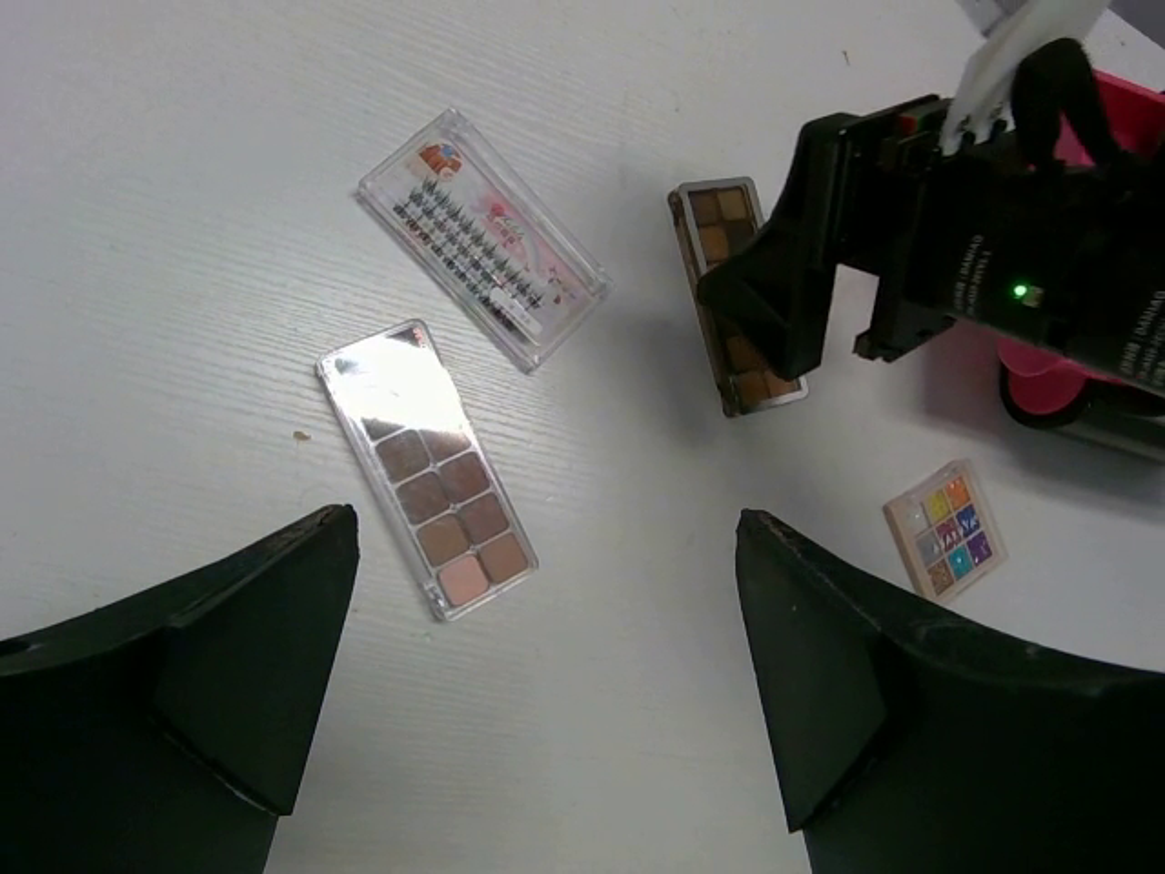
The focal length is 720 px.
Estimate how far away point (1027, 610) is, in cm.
46.4
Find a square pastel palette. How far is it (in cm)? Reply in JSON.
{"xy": [945, 528], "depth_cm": 44.0}
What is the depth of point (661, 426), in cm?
37.6
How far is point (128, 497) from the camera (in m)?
0.28
